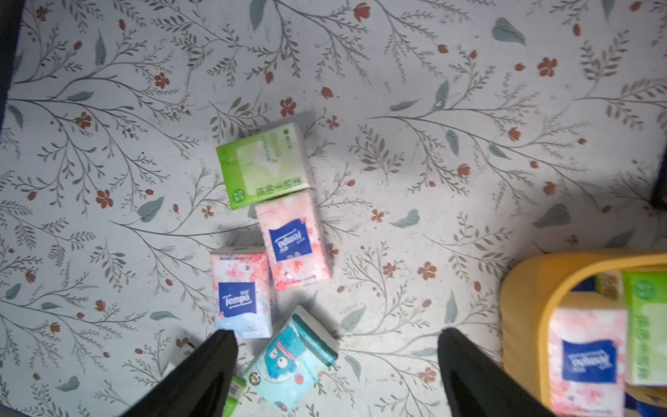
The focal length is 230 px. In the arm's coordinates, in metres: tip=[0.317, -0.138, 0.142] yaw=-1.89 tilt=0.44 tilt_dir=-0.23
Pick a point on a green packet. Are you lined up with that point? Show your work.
Green packet: pixel (262, 161)
Spot straight below the gripper: (338, 260)
Error right in the image ≈ -0.064 m
Error up in the image ≈ 0.085 m
Image right, in the arm's axes = (cos(yaw), sin(yaw)) = (cos(-1.89), sin(-1.89)) = (-0.314, -0.949)
Image up, in the arm's axes = (-sin(yaw), cos(yaw)) = (0.949, -0.314)
Move = error right · image right + error up · image up = -0.064 · (-0.314, -0.949) + 0.085 · (0.949, -0.314) = (0.101, 0.034) m
Goal = tip + move = (0.317, -0.138) + (0.101, 0.034) = (0.418, -0.104) m
Distance to move = √(0.101² + 0.034²) = 0.107 m
Lined up (within 0.02 m)? 0.107 ≥ 0.02, so no
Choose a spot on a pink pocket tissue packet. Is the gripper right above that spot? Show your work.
Pink pocket tissue packet: pixel (288, 218)
Spot straight below the gripper: (338, 260)
Error right in the image ≈ -0.043 m
Error up in the image ≈ 0.041 m
Image right, in the arm's axes = (cos(yaw), sin(yaw)) = (cos(-1.89), sin(-1.89)) = (-0.314, -0.949)
Image up, in the arm's axes = (-sin(yaw), cos(yaw)) = (0.949, -0.314)
Move = error right · image right + error up · image up = -0.043 · (-0.314, -0.949) + 0.041 · (0.949, -0.314) = (0.052, 0.028) m
Goal = tip + move = (0.317, -0.138) + (0.052, 0.028) = (0.369, -0.110) m
Distance to move = √(0.052² + 0.028²) = 0.059 m
Lined up (within 0.02 m)? 0.059 ≥ 0.02, so no
